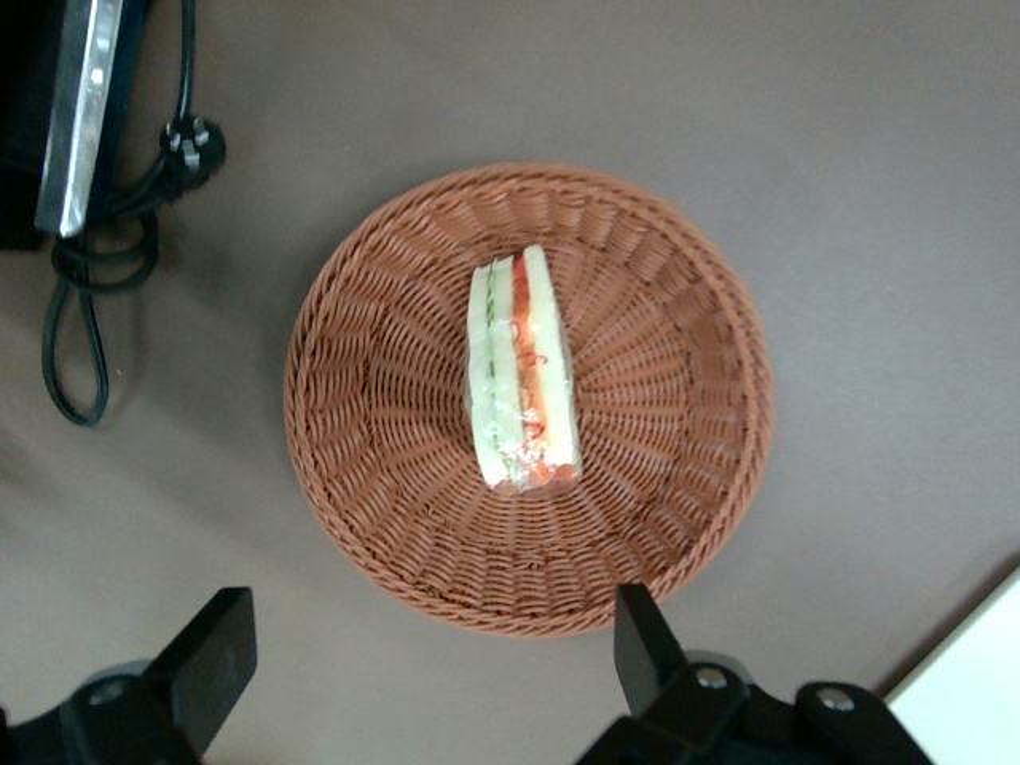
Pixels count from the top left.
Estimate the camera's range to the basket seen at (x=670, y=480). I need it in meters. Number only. 0.417
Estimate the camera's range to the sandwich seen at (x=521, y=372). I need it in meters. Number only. 0.324
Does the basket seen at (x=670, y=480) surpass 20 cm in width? yes
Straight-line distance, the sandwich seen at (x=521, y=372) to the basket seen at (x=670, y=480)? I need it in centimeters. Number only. 15.5
